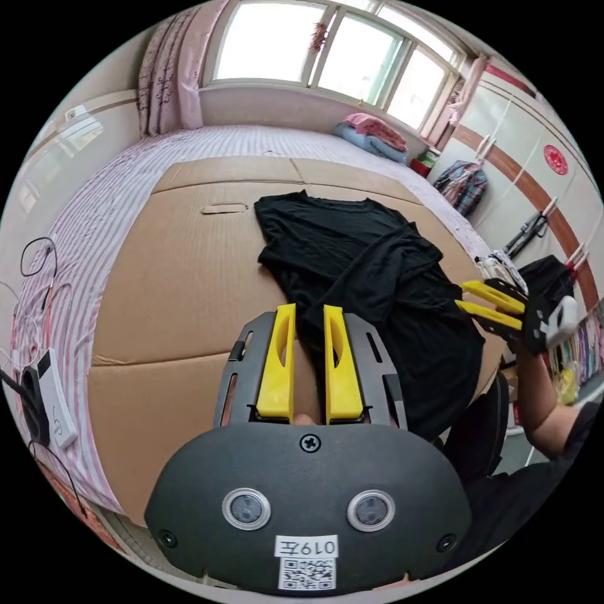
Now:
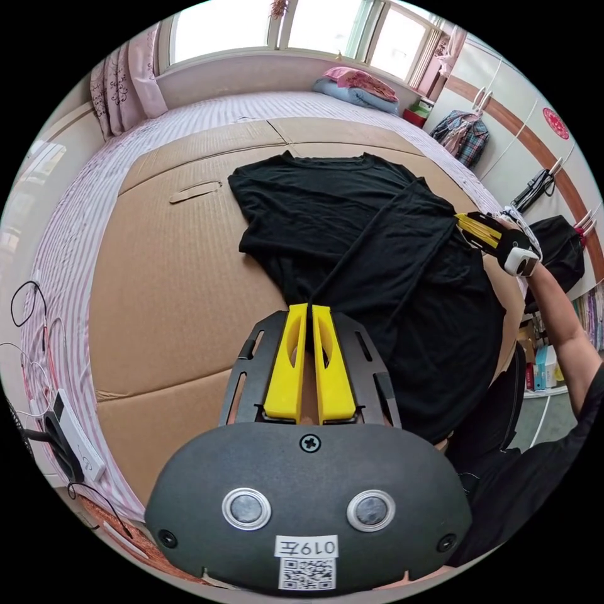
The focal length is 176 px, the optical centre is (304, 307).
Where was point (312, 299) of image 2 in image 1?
[313, 307]
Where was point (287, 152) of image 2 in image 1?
[303, 191]
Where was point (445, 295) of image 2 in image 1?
[423, 319]
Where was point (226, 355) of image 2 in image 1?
[235, 339]
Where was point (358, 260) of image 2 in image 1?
[351, 283]
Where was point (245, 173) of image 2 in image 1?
[268, 202]
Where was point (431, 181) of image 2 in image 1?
[422, 226]
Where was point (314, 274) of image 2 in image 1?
[314, 288]
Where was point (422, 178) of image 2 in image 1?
[413, 223]
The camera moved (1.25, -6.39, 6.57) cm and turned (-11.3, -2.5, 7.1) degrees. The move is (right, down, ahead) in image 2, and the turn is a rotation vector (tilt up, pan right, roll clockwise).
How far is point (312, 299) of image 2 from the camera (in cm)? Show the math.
Match in image 1: (313, 307)
Lens distortion: small
Corrected for the turn = (313, 307) rotated by (11.3, 2.5, -7.1) degrees = (319, 270)
Shift in y = 270 - 299 = -29 px
Pixels from centre = 270 - 307 = -37 px
Depth = (focal length * move down - pixels from centre * move ahead) / shift = (176 * (-6.39) - (-37) * 6.57) / (-29) = (-1124.64 - (-243.09)) / (-29) = -881.55 / (-29) = 30.4 cm
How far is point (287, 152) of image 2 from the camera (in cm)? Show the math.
Match in image 1: (303, 191)
Lens distortion: too large to triangulate
Estimated depth ≈ 43.3 cm
